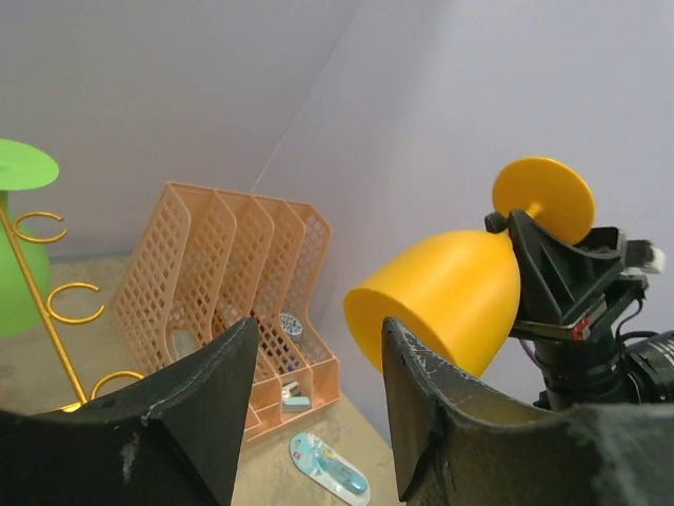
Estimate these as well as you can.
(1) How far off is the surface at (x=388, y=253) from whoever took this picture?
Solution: 34.2 inches
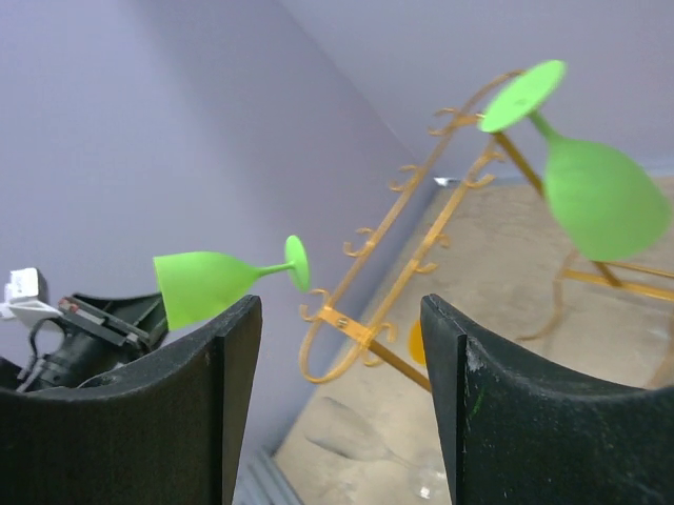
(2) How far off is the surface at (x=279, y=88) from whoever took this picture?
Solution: 32.2 inches
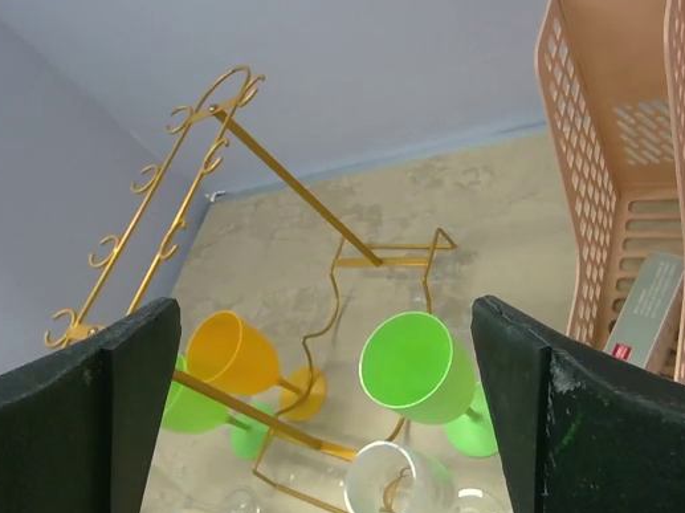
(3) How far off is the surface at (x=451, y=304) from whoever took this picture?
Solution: 24.7 inches
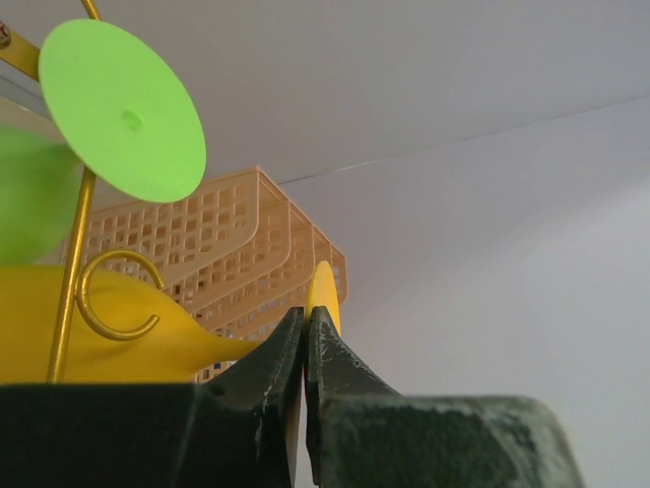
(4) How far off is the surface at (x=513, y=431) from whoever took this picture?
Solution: 1.3 inches
